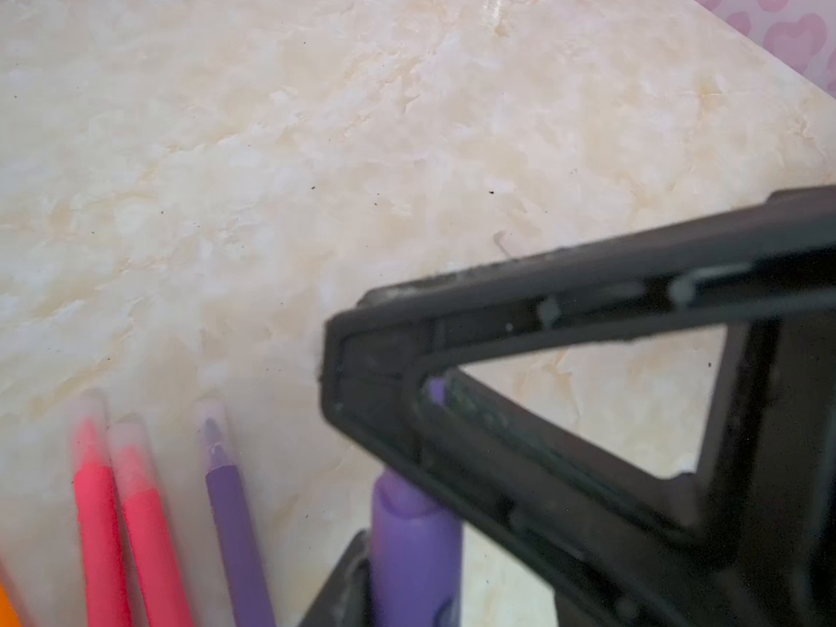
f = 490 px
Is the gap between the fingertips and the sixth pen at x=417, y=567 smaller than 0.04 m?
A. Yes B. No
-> A. Yes
